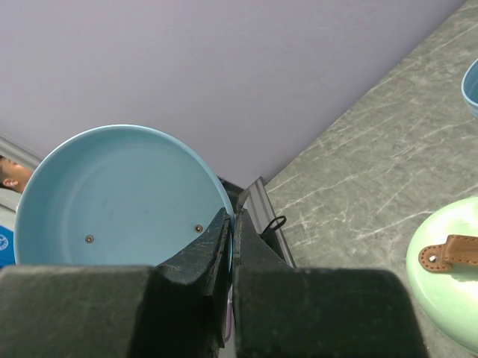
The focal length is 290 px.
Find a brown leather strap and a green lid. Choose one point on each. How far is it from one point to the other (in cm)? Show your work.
Brown leather strap: at (458, 250), depth ≈ 18.7 cm
Green lid: at (447, 296), depth ≈ 19.4 cm
Gap in the image plane ≈ 3.3 cm
Depth gap = 19.4 - 18.7 = 0.7 cm
Distance = √(gap in the image plane² + depth gap²) = √(3.3² + 0.7²) = 3.4 cm
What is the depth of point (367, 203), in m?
0.495
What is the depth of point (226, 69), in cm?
63.9
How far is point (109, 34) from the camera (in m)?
0.569
